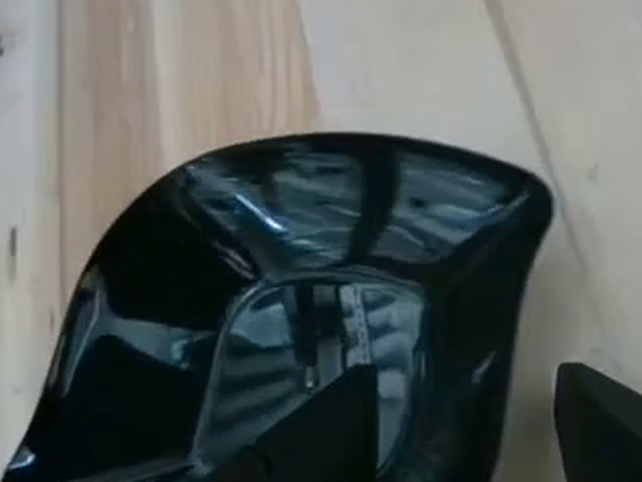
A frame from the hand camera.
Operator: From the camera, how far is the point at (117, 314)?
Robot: Approximately 128 mm
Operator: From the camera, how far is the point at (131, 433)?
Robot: Approximately 119 mm
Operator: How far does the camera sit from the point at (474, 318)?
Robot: Approximately 104 mm
